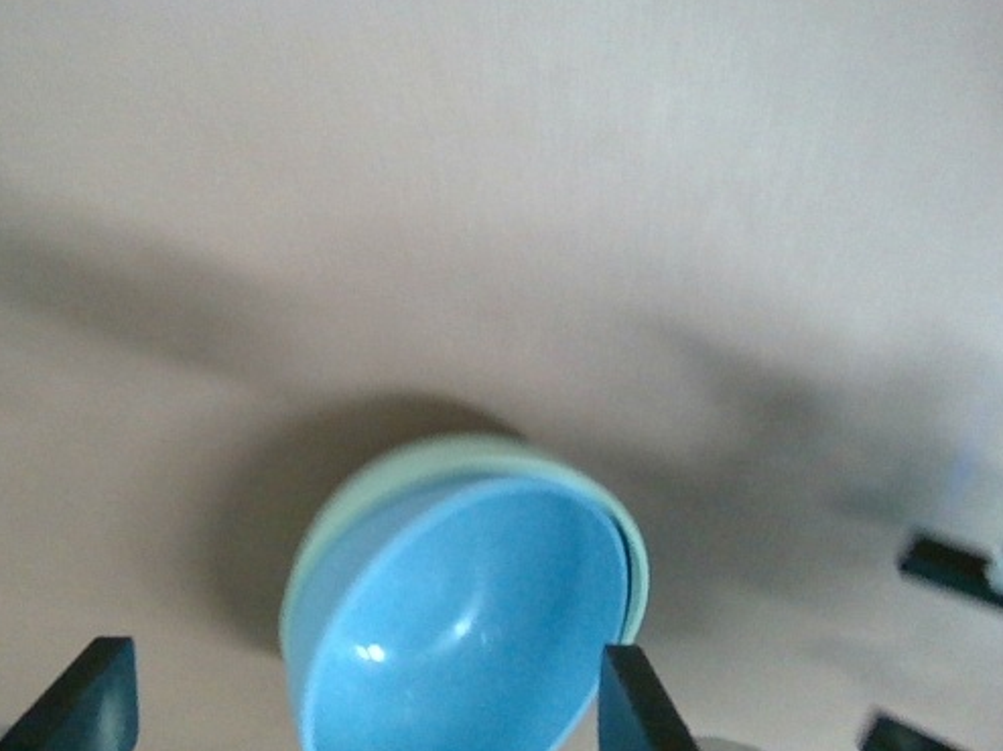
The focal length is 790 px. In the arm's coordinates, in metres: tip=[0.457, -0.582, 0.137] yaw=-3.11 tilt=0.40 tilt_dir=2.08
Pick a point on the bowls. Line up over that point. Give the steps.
Bowls: at (451, 644)
Spot straight below the gripper: (315, 401)
Offset right in the image ≈ 0.047 m
Offset up in the image ≈ -0.111 m
Image right, in the arm's axes = (cos(yaw), sin(yaw)) = (cos(-3.11), sin(-3.11)) = (-1.000, -0.032)
Image up, in the arm's axes = (-sin(yaw), cos(yaw)) = (0.032, -1.000)
Move = offset right × image right + offset up × image up = 0.047 × (-1.000, -0.032) + (-0.111) × (0.032, -1.000) = (-0.051, 0.109) m
New position = tip + move = (0.457, -0.582) + (-0.051, 0.109) = (0.406, -0.473) m
Distance to move = √((-0.051)² + 0.109²) = 0.120 m
Lined up already (within 0.02 m)? 0.120 ≥ 0.02, so no
